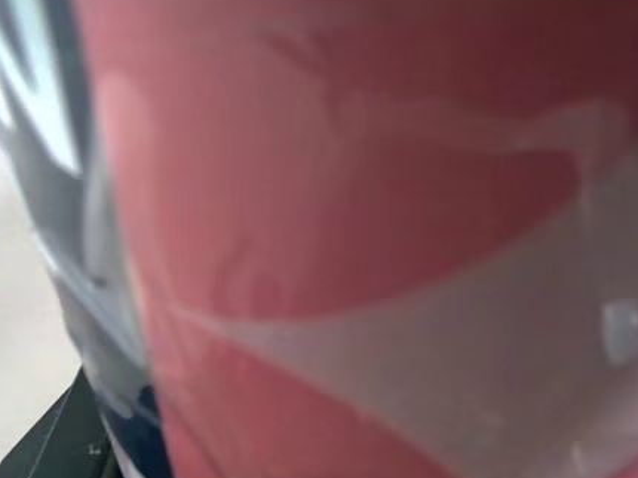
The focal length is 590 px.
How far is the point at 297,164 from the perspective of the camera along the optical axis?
0.05 meters

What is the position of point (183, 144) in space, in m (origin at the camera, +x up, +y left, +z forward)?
(0.008, 0.011, 0.048)

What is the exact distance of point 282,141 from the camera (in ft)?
0.15

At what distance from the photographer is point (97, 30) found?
0.05 m

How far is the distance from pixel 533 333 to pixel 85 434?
0.164 ft

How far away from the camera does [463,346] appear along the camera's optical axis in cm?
5.3

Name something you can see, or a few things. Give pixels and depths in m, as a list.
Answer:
- tube [387, 244]: 0.049 m

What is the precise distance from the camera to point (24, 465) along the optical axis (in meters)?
0.06

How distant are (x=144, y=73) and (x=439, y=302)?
31 mm

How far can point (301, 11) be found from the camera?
0.141 ft

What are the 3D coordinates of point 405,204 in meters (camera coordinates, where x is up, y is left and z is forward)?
(0.003, -0.007, 0.048)

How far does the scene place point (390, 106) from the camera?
0.04m

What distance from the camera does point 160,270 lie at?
5.3cm
